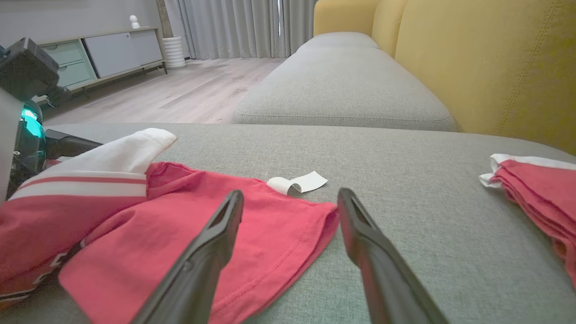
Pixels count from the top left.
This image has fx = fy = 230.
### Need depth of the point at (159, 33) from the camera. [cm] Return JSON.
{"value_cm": 264.7}

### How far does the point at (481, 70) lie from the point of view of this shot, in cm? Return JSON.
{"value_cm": 48.9}

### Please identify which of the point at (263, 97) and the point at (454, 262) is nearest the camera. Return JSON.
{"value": "point at (454, 262)"}

